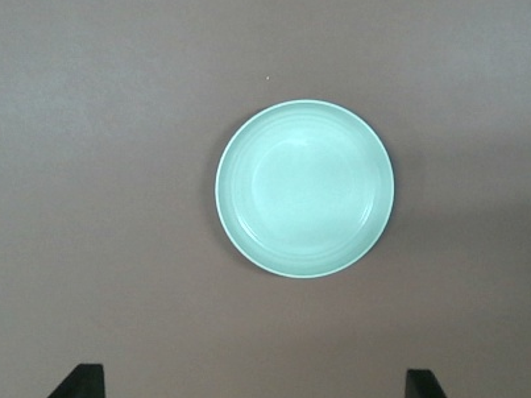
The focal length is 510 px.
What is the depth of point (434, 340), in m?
0.556
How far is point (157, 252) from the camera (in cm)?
54.4
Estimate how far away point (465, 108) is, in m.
0.518
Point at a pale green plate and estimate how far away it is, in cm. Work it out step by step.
Pixel: (305, 179)
Endpoints: (216, 189), (393, 189)
Size in pixels = 393 - 216 = 177 px
True size ~ 17.9 cm
Distance = focal length * true size / size in pixels = 510 * 17.9 / 177 = 51.6 cm
